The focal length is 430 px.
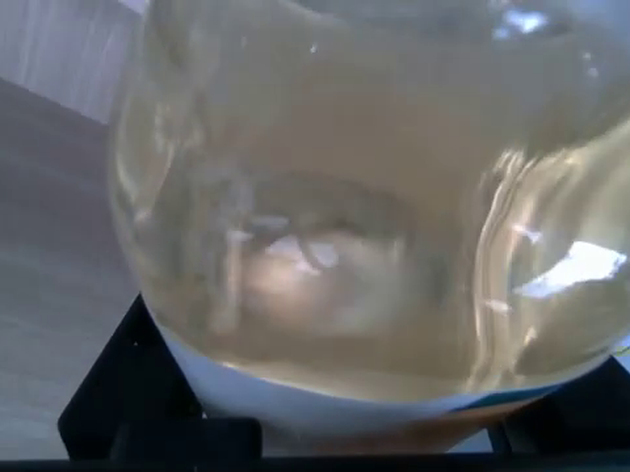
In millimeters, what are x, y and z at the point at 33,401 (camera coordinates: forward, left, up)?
(321, 222, -131)

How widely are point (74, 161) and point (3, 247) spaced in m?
0.14

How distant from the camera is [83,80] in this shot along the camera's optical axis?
463mm

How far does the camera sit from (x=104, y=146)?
50.3 centimetres

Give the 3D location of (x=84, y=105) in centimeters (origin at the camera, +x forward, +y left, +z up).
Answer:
(48.9, 27.5, 15.6)

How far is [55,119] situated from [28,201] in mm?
126

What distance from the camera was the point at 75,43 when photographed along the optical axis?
431 mm

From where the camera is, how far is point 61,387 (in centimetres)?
33.9

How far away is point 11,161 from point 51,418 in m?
0.26

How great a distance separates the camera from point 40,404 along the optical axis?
32.3 cm

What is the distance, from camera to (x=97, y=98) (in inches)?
18.99

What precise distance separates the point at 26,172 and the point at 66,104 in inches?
4.36

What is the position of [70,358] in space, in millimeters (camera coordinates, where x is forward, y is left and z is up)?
(356, 212, -106)

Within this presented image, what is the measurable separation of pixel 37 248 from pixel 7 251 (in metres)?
0.03

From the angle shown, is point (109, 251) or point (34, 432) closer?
point (34, 432)

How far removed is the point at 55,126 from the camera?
1.555ft

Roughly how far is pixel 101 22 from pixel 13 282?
10.62 inches

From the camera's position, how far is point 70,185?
0.45m

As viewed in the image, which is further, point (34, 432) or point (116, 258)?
point (116, 258)

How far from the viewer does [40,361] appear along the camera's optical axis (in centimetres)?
33.9
